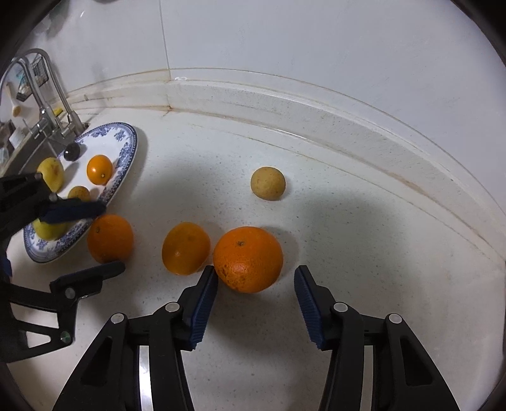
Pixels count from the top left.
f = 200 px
distance between the tan round fruit at x=268, y=183 and the orange at x=248, y=254 = 2.4 in
the orange at x=248, y=254 width estimate = 1.6 in
the tan round fruit at x=268, y=183 width across = 1.0 in
farther from viewpoint the tan round fruit at x=268, y=183 vs the orange at x=248, y=254 = the tan round fruit
